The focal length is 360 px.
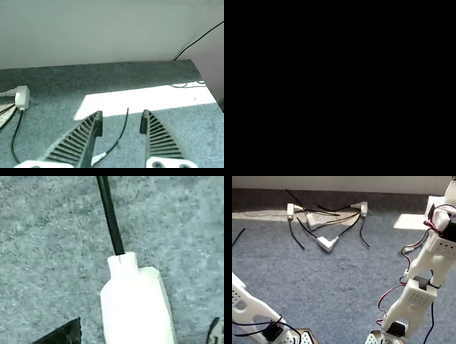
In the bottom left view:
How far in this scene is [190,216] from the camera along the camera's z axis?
0.124 m

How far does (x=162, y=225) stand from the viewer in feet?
0.419

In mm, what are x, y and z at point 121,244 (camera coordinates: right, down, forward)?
(3, -6, 128)

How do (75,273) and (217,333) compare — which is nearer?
(217,333)

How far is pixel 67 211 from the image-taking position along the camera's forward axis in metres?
0.136

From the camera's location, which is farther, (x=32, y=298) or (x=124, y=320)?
(x=32, y=298)

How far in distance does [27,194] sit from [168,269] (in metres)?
0.060

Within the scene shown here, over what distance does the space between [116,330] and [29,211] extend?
5.7 centimetres

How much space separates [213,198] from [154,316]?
0.043 metres

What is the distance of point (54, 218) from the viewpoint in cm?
13.8

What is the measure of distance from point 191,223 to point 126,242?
0.024m

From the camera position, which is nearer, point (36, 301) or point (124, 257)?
point (124, 257)

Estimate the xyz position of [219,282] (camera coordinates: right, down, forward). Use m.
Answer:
(0.037, 0.008, 0.127)

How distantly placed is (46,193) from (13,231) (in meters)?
0.021

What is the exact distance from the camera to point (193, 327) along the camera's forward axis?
13.4cm

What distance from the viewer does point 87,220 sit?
0.135 m

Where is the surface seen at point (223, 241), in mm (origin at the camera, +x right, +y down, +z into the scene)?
(37, -6, 123)

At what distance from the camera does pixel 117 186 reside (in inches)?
5.07

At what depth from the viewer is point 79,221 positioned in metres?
0.136

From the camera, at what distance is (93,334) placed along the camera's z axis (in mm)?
146

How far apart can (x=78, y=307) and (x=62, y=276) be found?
0.55 inches
